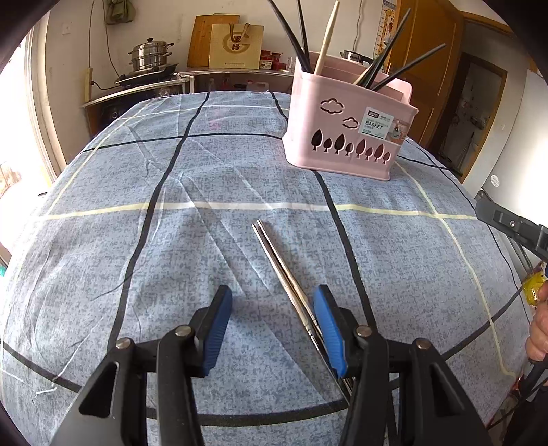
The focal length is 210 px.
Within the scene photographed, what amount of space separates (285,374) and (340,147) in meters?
0.228

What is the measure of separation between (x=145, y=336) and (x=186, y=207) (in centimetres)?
10.8

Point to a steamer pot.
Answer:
[151, 54]

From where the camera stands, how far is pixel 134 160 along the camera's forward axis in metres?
0.212

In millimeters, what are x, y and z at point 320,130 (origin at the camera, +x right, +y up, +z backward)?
(54, 114, -203)

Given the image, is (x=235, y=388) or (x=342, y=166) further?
(x=342, y=166)

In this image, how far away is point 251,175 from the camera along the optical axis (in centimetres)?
20.2

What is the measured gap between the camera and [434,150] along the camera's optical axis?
89.68 inches

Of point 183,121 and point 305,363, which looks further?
point 183,121

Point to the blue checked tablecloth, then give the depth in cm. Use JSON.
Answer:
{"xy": [205, 240], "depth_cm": 14.8}

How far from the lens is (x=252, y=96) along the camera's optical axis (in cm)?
42.6

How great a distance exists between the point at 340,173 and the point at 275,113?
0.207 m

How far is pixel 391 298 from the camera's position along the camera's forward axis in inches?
5.26

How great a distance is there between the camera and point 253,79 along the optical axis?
1167mm

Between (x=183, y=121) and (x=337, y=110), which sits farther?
(x=183, y=121)

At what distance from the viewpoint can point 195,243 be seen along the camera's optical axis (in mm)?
145

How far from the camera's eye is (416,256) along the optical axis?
16.4 cm

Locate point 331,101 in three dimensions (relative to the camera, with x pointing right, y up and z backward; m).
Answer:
(0.062, 0.136, -0.176)

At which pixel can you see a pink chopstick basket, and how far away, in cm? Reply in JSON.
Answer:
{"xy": [346, 130], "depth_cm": 20.1}

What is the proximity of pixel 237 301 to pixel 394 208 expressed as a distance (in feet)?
0.635
